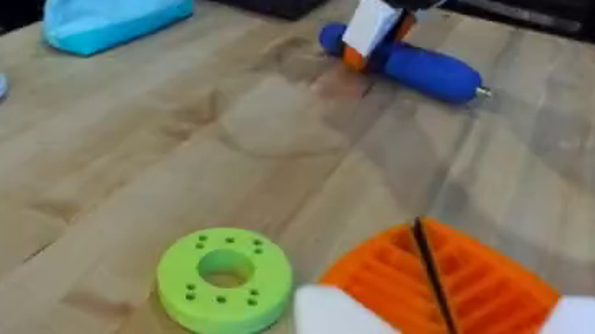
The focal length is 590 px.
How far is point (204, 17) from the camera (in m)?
0.810
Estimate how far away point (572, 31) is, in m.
1.560
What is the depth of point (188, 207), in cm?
46.9
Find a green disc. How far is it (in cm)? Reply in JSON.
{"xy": [225, 272], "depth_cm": 40.7}
